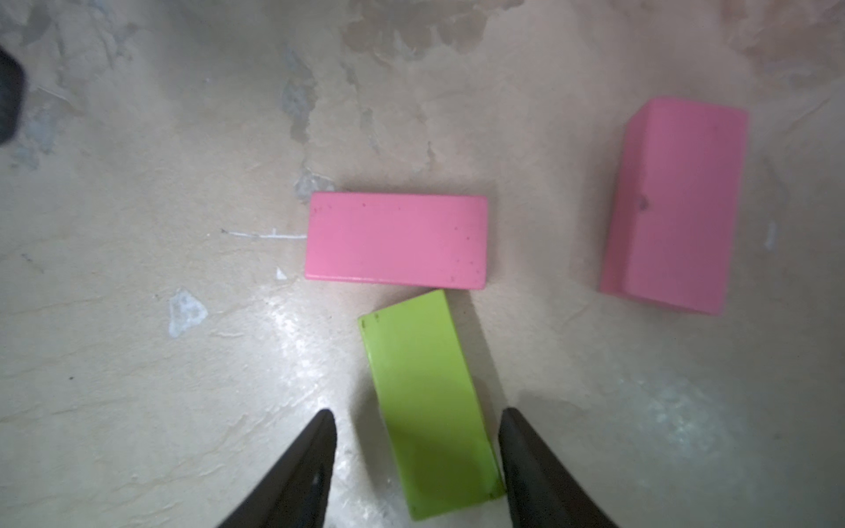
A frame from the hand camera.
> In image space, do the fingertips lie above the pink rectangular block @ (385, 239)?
no
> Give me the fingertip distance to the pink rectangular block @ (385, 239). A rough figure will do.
around 59 millimetres
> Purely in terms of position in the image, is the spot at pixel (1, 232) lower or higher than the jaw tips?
higher
